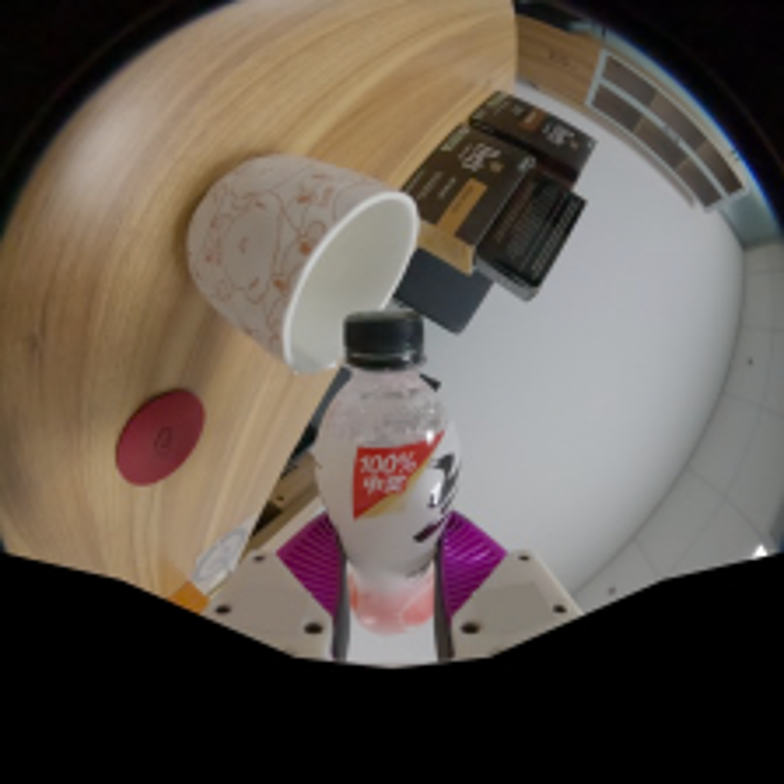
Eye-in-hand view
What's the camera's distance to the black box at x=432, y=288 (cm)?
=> 120.7 cm
